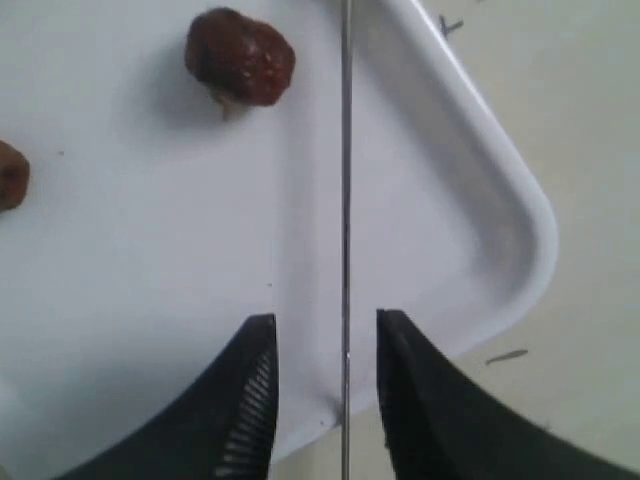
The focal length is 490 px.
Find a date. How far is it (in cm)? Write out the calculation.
Pixel: (240, 55)
Endpoints: (204, 85), (275, 29)
Size in the image = sqrt((275 - 204)^2 + (85 - 29)^2) = 90 px
True size ≈ 2.2 cm
Distance from the camera = focal length * true size / size in the image = 490 * 2.2 / 90 = 12.0 cm
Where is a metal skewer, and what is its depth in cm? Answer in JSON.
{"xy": [345, 199], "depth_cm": 14.4}
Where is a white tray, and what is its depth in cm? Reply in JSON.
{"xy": [150, 250], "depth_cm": 15.0}
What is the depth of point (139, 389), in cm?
16.6
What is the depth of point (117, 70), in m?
0.14
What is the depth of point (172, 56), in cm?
13.3
